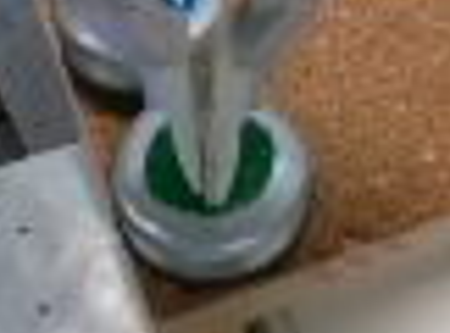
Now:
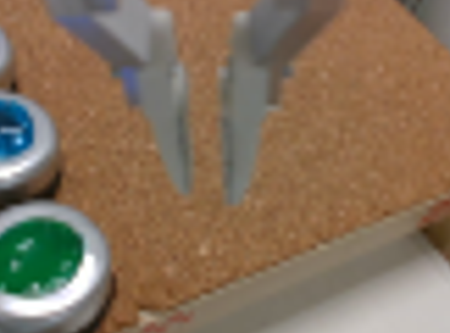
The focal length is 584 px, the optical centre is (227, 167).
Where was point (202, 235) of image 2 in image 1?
[424, 135]
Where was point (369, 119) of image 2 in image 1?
out of view
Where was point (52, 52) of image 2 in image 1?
out of view
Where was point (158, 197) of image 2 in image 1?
[357, 81]
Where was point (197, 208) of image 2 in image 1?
[413, 96]
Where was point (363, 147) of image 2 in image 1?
out of view
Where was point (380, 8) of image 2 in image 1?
out of view
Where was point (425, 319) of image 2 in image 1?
out of view
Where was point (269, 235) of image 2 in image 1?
out of view
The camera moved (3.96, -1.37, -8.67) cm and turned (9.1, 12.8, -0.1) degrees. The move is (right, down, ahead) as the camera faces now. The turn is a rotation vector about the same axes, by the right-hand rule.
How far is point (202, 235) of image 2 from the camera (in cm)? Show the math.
Same point in image 1: (424, 135)
Lens distortion: small
Corrected for the turn = (424, 135) rotated by (-9.1, -12.8, 0.1) degrees = (287, 228)
Shift in x = 287 - 202 = 85 px
Pixels from centre = 287 - 227 = 60 px
Depth = (focal length · move right - pixels from centre · move ahead) / shift = (584 · 3.96 - 60 · (-8.67)) / 85 = (2312.64 - (-520.2)) / 85 = 2832.84 / 85 = 33.3 cm
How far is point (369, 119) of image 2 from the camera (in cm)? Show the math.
Same point in image 1: out of view, so can't triangulate
Depth ≈ 42.5 cm
